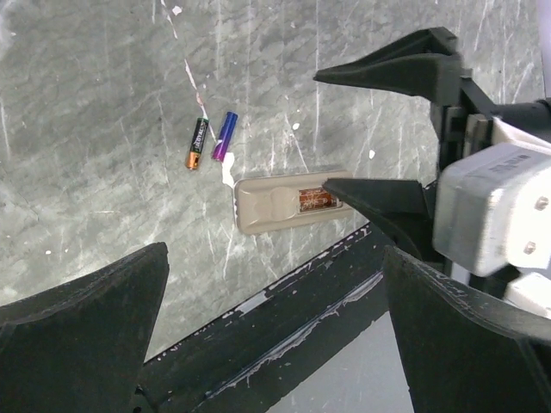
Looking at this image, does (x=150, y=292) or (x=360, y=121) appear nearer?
(x=150, y=292)

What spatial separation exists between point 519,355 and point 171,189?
0.928ft

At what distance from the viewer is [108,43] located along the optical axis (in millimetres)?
276

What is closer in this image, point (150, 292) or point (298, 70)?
point (150, 292)

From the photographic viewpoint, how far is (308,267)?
1.276ft

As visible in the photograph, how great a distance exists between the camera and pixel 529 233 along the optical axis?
5.28 inches

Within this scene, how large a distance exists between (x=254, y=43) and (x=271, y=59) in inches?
0.83

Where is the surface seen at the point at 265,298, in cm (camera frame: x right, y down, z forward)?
(-0.9, 9.1, 36.6)

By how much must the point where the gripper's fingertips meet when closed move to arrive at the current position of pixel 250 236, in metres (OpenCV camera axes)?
(-0.022, 0.010, 0.203)

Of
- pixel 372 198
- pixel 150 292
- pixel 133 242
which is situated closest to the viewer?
pixel 150 292

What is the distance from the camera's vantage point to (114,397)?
4.19 inches

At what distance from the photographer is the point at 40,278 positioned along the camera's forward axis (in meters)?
0.268

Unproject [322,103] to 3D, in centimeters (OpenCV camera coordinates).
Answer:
(4.8, -10.5, 37.9)

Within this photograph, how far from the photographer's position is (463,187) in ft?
0.449

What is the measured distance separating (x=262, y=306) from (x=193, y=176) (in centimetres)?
14.4

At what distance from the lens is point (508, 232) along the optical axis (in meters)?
0.132

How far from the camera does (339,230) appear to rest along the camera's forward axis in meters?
0.407

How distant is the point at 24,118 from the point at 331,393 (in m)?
0.395

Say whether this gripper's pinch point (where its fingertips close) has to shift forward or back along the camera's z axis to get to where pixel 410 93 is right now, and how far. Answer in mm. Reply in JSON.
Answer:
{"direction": "forward", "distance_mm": 52}

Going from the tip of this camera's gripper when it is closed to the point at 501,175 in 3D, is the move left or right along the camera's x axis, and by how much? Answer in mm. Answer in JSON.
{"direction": "right", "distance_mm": 84}

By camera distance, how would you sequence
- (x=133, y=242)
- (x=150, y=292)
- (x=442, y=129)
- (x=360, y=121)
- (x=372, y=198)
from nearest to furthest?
(x=150, y=292) → (x=442, y=129) → (x=372, y=198) → (x=133, y=242) → (x=360, y=121)

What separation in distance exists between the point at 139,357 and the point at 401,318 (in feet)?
0.289

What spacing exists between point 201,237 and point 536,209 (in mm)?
254

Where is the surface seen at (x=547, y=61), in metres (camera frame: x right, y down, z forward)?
(0.472, -0.251, 0.621)

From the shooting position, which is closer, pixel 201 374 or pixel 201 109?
pixel 201 109

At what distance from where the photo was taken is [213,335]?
1.117 ft

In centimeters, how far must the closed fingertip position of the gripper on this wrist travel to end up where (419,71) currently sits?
12.3
